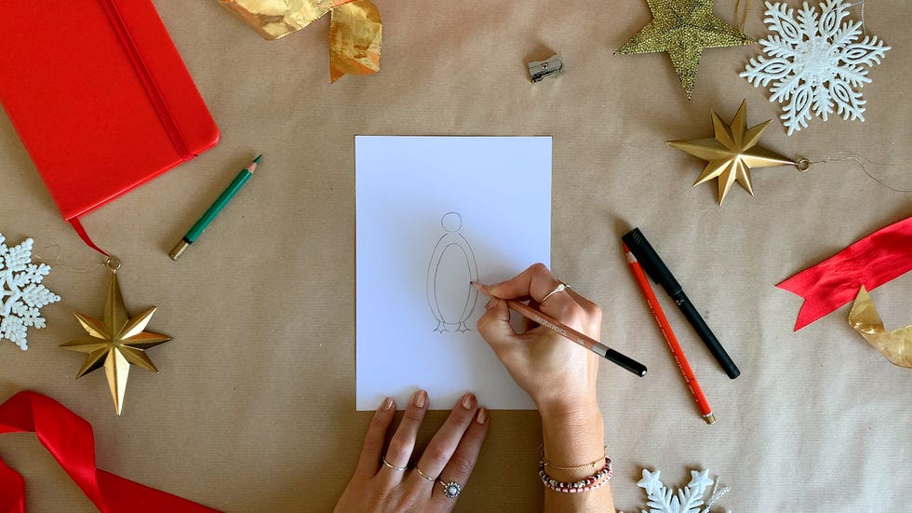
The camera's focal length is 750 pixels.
What's the depth of the red pencil at <670, 338> in this frame?
Answer: 58.6 cm
What's the depth of the green colored pencil at <215, 209> in this frame?
Answer: 58.3 cm
What's the depth of the gold chain bracelet at <577, 465> in this frame?
Answer: 56.2 cm
What's the depth of the gold 3d star ornament at <116, 341> in this frame?
Answer: 57.7 cm
What's the depth of the beaded bracelet at <580, 483> in this frame?
Answer: 56.0 cm
What's the depth of the spot at <381, 205> in this frame?
Answer: 59.0 cm
Now find how far the gold 3d star ornament at <116, 341> is from the beaded bracelet at <580, 483>.
Answer: 36.7 cm
